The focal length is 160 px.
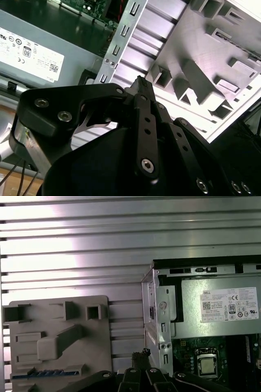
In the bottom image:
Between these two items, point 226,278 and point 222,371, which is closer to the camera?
point 226,278

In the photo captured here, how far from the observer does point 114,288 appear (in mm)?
366

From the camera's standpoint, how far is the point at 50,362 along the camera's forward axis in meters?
0.351

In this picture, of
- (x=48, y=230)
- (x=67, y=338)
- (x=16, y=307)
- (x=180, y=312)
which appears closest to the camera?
(x=180, y=312)

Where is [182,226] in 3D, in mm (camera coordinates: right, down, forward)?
(123, -163, 375)

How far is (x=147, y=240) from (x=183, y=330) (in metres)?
0.239

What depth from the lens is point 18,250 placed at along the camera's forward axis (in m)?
0.365

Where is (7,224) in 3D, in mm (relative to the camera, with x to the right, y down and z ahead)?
(-282, -165, 367)

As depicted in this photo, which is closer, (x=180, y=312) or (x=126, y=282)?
(x=180, y=312)

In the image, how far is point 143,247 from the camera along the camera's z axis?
14.57 inches

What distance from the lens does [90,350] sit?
1.162 ft

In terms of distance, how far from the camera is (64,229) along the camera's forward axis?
1.209ft

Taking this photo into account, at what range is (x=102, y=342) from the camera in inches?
14.02

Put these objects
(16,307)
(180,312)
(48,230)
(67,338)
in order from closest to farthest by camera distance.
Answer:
(180,312) < (67,338) < (16,307) < (48,230)

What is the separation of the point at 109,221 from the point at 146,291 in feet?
0.595

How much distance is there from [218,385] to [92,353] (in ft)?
0.989

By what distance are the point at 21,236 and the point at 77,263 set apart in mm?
143

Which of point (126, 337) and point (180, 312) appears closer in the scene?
point (180, 312)

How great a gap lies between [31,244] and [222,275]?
391 millimetres

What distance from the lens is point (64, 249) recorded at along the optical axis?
1.202 feet

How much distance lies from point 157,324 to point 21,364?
0.317 m

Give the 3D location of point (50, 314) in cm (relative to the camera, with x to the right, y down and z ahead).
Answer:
(-17.5, 4.1, 35.4)

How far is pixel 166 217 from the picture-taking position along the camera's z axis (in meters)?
0.374
